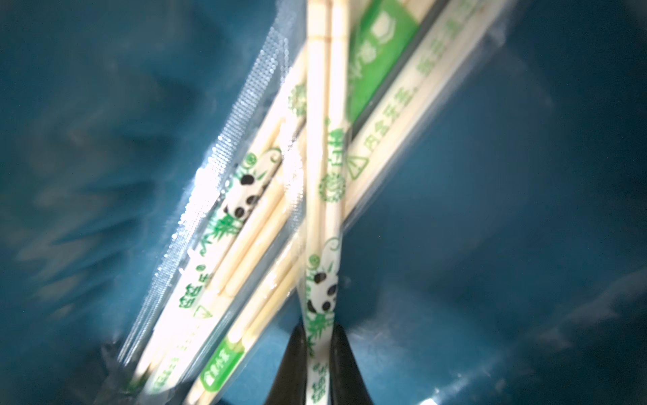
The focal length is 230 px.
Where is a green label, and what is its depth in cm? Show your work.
Pixel: (387, 28)
Edge pixels: (351, 45), (389, 71)
Apparent size = √((389 − 351)² + (71 − 45)²) = 46 px
True size ≈ 1.1 cm
Distance = focal length × true size / apparent size = 230 × 1.1 / 46 = 5.5 cm
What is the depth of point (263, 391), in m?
0.105
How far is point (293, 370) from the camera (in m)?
0.069
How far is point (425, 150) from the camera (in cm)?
6.5
